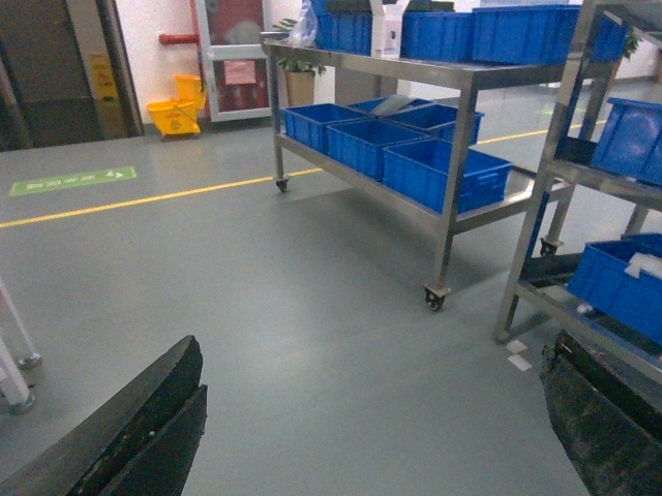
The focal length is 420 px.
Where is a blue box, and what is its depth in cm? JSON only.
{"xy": [628, 150], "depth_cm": 104.6}
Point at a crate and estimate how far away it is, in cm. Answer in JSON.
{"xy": [415, 165], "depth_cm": 160.7}
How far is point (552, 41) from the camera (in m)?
1.348
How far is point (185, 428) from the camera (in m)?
0.089
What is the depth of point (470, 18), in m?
1.515
